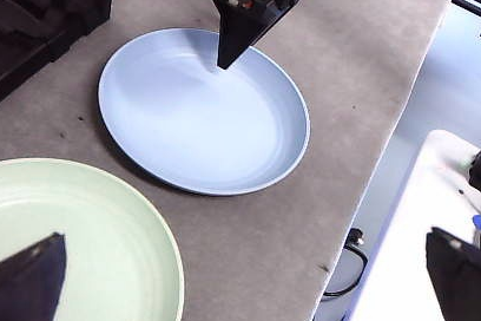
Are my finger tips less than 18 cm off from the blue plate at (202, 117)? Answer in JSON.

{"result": false}

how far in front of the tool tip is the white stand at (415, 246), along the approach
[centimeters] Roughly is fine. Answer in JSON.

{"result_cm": 31}

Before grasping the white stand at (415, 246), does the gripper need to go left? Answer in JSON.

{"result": false}

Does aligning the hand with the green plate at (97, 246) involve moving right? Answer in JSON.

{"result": false}

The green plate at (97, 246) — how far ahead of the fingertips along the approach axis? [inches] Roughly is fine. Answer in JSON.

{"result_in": 9}

